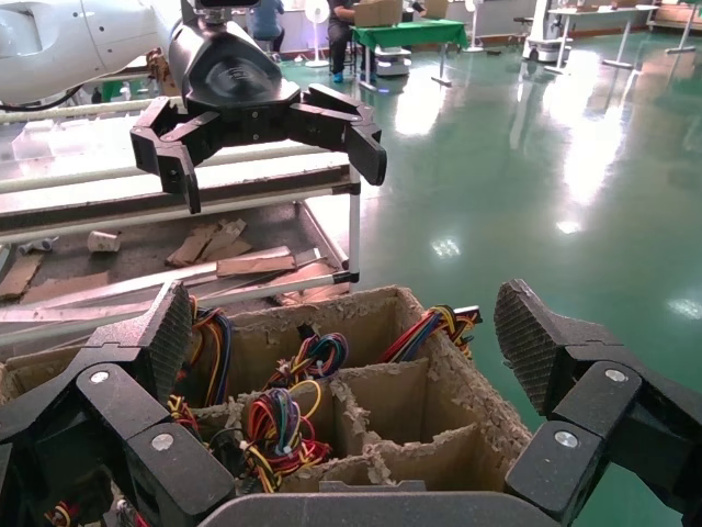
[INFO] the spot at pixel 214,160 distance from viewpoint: 43 in
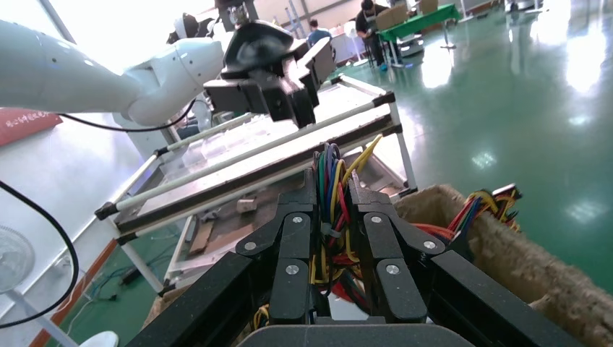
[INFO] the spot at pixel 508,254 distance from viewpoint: 12 in
